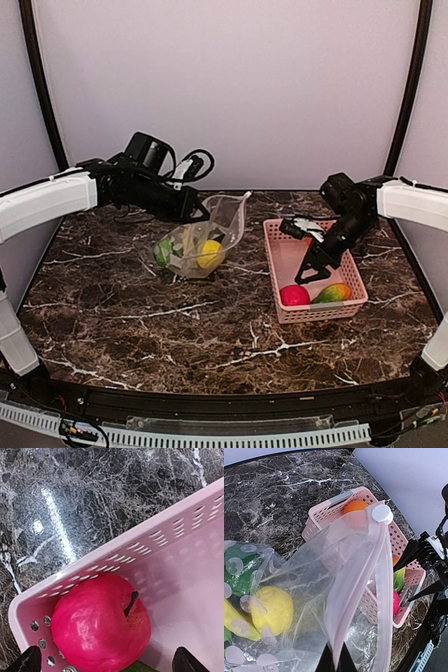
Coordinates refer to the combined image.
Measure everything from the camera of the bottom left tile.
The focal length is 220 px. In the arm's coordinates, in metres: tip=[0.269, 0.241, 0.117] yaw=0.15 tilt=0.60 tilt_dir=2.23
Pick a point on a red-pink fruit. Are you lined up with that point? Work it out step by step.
Red-pink fruit: pixel (100, 623)
Where the gripper would land if it went straight down: (125, 636)
Offset right in the image: about -0.014 m
Offset up in the image: about 0.009 m
Image right, in the arm's axes = (cos(yaw), sin(yaw)) = (cos(0.15), sin(0.15)) = (0.989, 0.149)
Image up, in the arm's axes = (-sin(yaw), cos(yaw)) = (-0.149, 0.989)
Move = offset right * image right + offset up * image up = -0.014 * (0.989, 0.149) + 0.009 * (-0.149, 0.989) = (-0.015, 0.007) m
Goal = tip + move = (0.269, 0.241) + (-0.015, 0.007) = (0.254, 0.248) m
Distance to move = sqrt((-0.015)^2 + 0.007^2) = 0.017 m
Lined up (within 0.02 m)? 0.017 < 0.02, so yes
